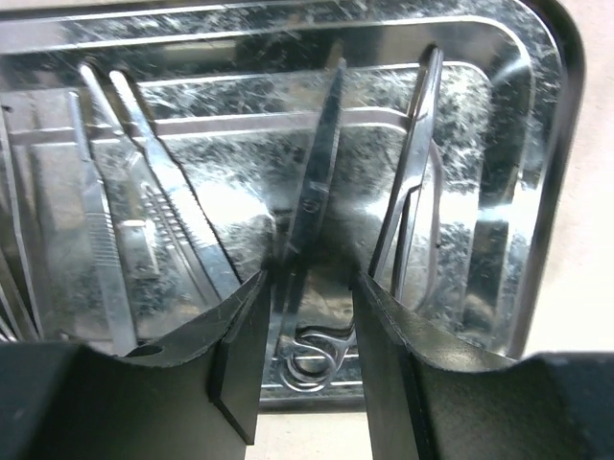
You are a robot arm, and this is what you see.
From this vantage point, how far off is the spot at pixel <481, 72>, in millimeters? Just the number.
119
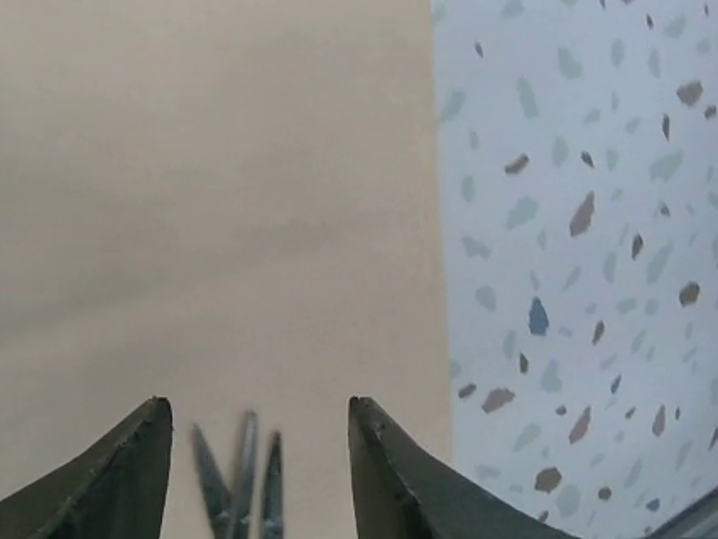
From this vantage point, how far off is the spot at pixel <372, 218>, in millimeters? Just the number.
257
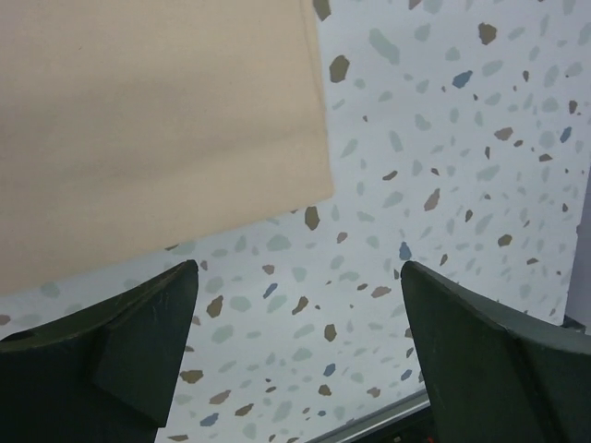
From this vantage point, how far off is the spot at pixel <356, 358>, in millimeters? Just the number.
365
